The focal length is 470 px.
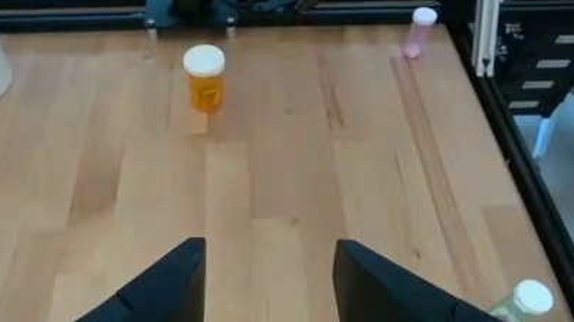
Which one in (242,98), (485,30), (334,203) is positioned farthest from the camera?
(485,30)

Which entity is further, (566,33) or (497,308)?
(566,33)

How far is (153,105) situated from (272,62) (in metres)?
0.167

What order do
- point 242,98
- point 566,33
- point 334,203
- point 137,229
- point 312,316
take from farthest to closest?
point 566,33
point 242,98
point 334,203
point 137,229
point 312,316

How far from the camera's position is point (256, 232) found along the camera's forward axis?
1.515 feet

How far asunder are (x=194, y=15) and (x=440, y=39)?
0.336 meters

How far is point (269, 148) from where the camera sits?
52.8 centimetres

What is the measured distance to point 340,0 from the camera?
2.266ft

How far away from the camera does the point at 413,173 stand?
20.65 inches

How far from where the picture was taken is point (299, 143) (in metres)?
0.536

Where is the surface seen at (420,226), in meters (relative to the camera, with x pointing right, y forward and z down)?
(0.132, 0.484, 0.066)

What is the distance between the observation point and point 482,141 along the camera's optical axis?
0.562m

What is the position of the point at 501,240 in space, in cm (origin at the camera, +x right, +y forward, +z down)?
(20.9, 48.3, 7.9)

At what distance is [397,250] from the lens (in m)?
0.464

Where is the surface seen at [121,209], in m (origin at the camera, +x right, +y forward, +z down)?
(-0.171, 0.462, 0.049)

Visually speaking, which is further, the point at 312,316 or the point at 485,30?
the point at 485,30

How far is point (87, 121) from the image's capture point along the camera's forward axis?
0.529 metres

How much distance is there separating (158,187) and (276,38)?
11.12 inches

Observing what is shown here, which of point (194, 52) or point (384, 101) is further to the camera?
point (384, 101)

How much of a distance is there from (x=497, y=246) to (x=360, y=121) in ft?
0.644

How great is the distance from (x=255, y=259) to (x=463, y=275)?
0.646ft

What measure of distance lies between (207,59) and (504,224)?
35.2 cm

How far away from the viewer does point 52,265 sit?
0.418 metres
